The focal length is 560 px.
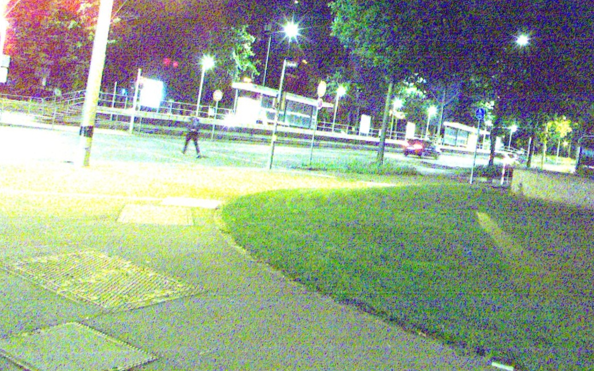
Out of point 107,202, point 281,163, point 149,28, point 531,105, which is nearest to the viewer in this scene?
point 107,202

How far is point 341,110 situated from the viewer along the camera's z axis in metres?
73.6

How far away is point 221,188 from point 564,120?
3828 cm

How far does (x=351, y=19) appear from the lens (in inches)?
939

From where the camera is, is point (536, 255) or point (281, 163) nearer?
point (536, 255)

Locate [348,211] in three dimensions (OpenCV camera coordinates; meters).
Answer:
(0.75, 0.35, 7.99)

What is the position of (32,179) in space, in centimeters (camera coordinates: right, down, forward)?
(-468, -13, 1080)

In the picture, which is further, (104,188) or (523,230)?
(104,188)

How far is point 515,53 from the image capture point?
32.1 meters

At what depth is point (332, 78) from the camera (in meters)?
70.6

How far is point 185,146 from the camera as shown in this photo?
26728 millimetres

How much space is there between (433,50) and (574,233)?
58.0 ft

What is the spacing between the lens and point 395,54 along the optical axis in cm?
2255

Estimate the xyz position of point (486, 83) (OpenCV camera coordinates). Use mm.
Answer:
(12289, -6333, 34844)

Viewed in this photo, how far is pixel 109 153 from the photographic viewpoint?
19.7 m

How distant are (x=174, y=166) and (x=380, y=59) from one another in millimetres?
10613

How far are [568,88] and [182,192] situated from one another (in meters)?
38.3

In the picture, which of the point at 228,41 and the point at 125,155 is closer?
the point at 125,155

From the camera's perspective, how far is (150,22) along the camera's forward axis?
71.8 meters

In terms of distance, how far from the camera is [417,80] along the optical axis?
2660 cm

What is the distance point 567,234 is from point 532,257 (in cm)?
82

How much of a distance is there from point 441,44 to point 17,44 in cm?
4104

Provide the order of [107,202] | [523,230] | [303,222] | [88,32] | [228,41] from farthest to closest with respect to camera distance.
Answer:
1. [228,41]
2. [88,32]
3. [107,202]
4. [303,222]
5. [523,230]
